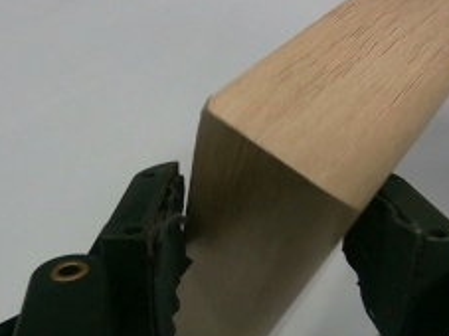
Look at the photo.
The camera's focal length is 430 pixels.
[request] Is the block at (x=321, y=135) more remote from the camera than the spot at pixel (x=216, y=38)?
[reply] no
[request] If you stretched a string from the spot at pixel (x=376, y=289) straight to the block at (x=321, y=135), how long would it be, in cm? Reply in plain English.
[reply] The actual distance between the spot at pixel (x=376, y=289) and the block at (x=321, y=135) is close to 3.0 centimetres.
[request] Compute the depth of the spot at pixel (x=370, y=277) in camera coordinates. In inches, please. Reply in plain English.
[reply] The spot at pixel (x=370, y=277) sits 3.2 inches from the camera.
